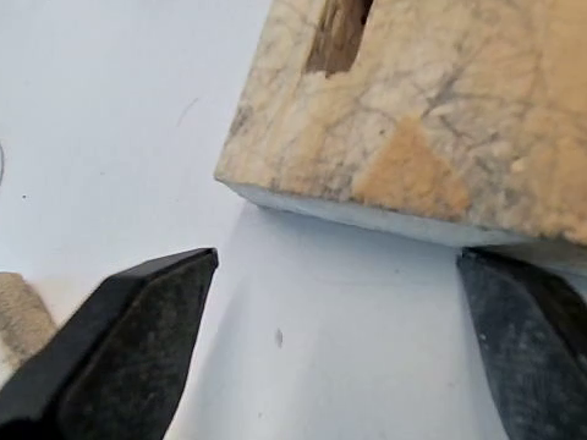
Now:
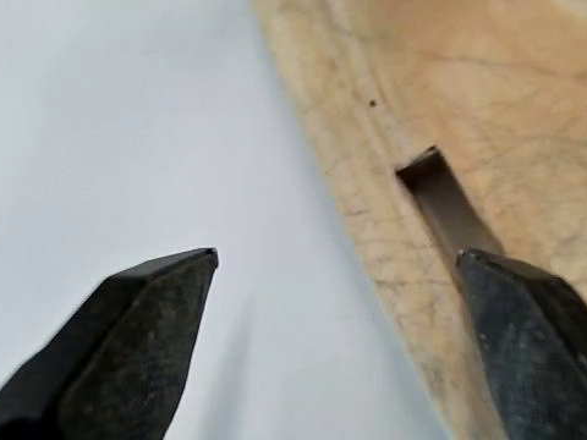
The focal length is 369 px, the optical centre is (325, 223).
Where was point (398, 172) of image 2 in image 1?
moved
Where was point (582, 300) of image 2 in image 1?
on the gripper
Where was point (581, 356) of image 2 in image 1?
on the gripper
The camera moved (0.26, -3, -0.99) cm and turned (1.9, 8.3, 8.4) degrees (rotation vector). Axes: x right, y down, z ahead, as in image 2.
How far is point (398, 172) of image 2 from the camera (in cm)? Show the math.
In image 1: it moved, so can't triangulate
Depth ≈ 10.6 cm
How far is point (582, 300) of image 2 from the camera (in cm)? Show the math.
In image 1: it moves with the camera, so can't triangulate
Depth ≈ 6.6 cm
